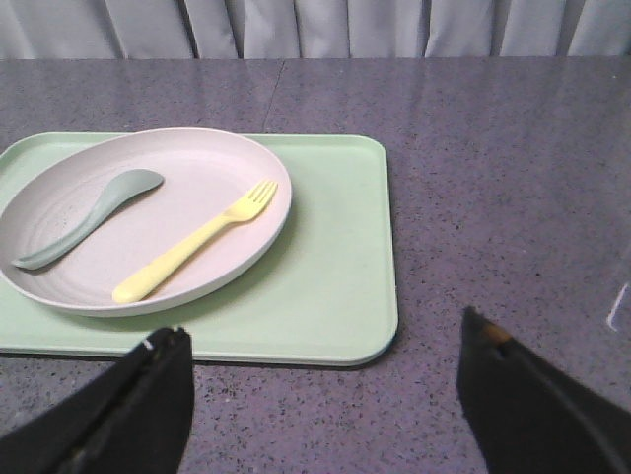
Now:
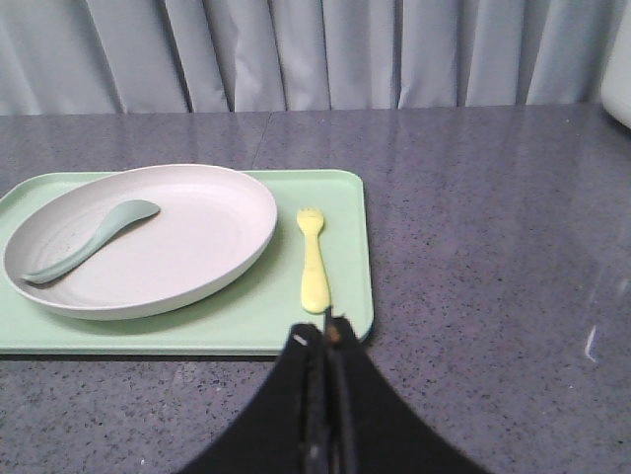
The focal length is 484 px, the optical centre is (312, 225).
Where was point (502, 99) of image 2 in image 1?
[541, 49]
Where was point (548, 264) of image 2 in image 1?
[593, 256]
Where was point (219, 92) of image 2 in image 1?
[227, 35]
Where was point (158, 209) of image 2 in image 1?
[161, 180]
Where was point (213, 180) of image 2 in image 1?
[221, 146]
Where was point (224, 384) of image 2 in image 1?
[233, 394]
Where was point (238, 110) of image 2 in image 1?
[247, 56]
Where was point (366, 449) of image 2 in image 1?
on the gripper
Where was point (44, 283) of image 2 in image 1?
[38, 269]
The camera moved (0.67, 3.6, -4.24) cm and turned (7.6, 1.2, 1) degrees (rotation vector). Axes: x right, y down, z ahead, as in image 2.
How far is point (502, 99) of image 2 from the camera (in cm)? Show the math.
In image 1: (541, 49)
Lens distortion: small
Corrected for the turn = (541, 49) rotated by (-7.6, -1.2, -1) degrees = (518, 116)
Shift in y = 116 - 99 = 17 px
Pixels from centre = 116 - 225 = -109 px
Depth = (focal length * move down - pixels from centre * move ahead) / shift = (484 * 3.6 - (-109) * (-4.24)) / 17 = (1742.4 - 462.16) / 17 = 1280.24 / 17 = 75.3 cm
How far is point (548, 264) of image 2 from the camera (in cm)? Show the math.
In image 1: (593, 256)
Lens distortion: small
Corrected for the turn = (593, 256) rotated by (-7.6, -1.2, -1) degrees = (585, 316)
Shift in y = 316 - 264 = 52 px
Pixels from centre = 316 - 225 = 91 px
Depth = (focal length * move down - pixels from centre * move ahead) / shift = (484 * 3.6 - 91 * (-4.24)) / 52 = (1742.4 - (-385.84)) / 52 = 2128.24 / 52 = 40.9 cm
